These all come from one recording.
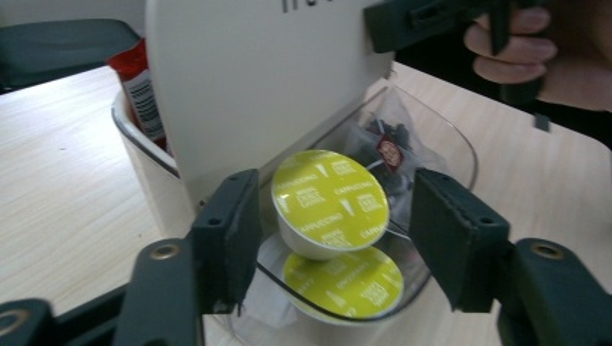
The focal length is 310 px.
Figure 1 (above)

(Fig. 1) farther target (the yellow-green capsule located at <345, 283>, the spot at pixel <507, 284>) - the yellow-green capsule located at <345, 283>
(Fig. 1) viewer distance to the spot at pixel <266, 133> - 13.2 centimetres
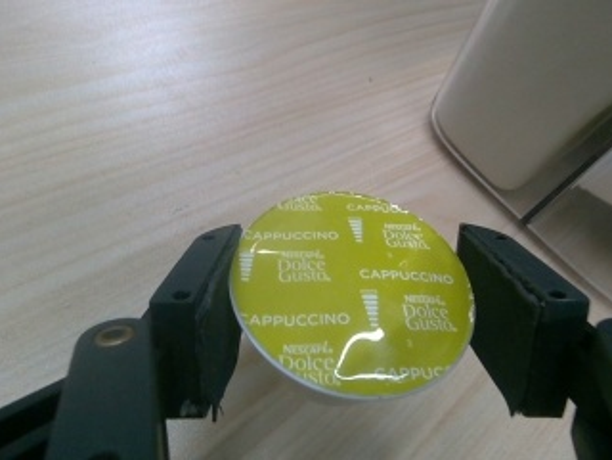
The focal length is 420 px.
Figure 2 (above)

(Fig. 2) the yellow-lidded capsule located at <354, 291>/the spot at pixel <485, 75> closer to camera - the yellow-lidded capsule located at <354, 291>
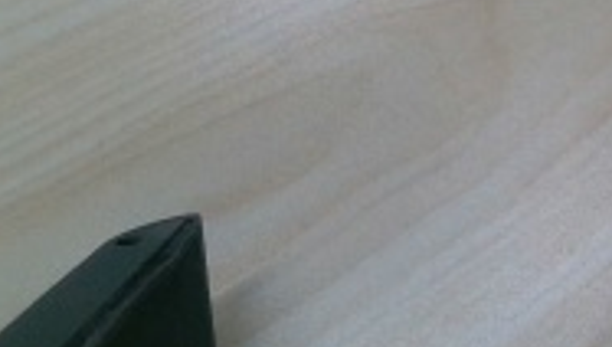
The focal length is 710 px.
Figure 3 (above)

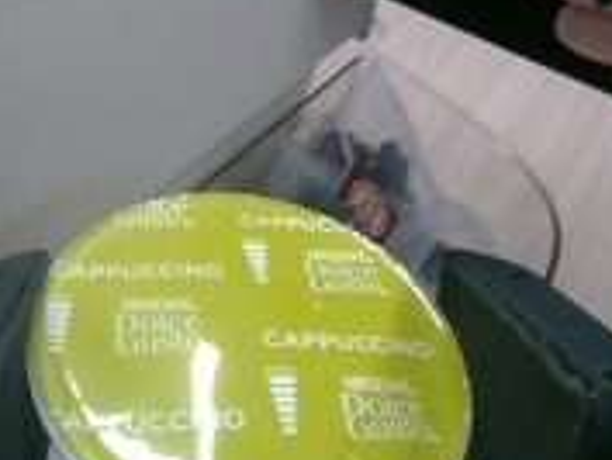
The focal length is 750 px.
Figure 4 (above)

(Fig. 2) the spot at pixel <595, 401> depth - 6.3 centimetres
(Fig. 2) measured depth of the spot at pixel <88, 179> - 15.5 centimetres
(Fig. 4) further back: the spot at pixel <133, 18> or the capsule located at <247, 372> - the spot at pixel <133, 18>
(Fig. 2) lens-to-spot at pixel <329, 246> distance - 8.4 centimetres
